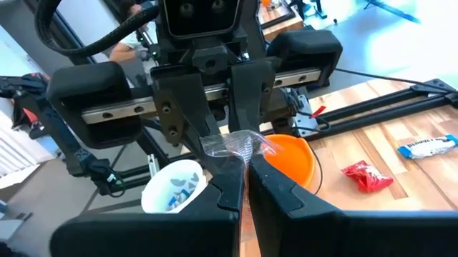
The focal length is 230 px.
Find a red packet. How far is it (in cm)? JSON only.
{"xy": [361, 171], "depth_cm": 44.7}
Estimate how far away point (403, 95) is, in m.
0.569
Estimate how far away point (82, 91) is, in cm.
12.6
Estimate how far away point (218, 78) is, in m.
0.157
